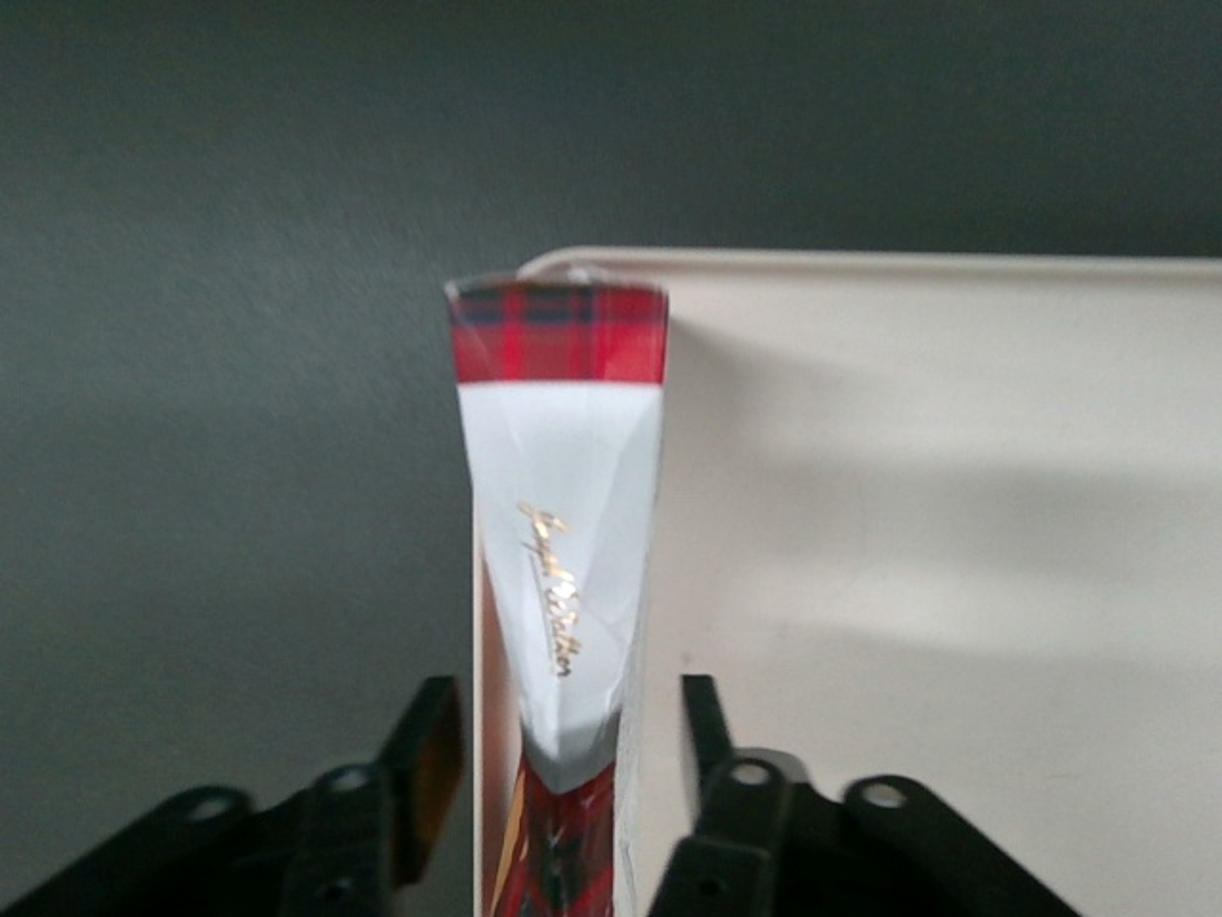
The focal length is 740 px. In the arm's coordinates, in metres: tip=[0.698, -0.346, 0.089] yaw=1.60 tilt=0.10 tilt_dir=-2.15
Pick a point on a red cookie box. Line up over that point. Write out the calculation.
Red cookie box: pixel (560, 497)
Spot straight below the gripper: (561, 705)
Offset right in the picture ≈ 0.005 m
Offset up in the picture ≈ 0.051 m
Picture right, in the arm's axes = (cos(yaw), sin(yaw)) = (cos(1.60), sin(1.60)) = (-0.029, 1.000)
Picture up, in the arm's axes = (-sin(yaw), cos(yaw)) = (-1.000, -0.029)
Move = offset right × picture right + offset up × picture up = 0.005 × (-0.029, 1.000) + 0.051 × (-1.000, -0.029) = (-0.051, 0.004) m
Goal = tip + move = (0.698, -0.346) + (-0.051, 0.004) = (0.647, -0.342) m
Length of the move = √((-0.051)² + 0.004²) = 0.051 m
Lined up before moving (within 0.02 m)? 0.051 ≥ 0.02, so no
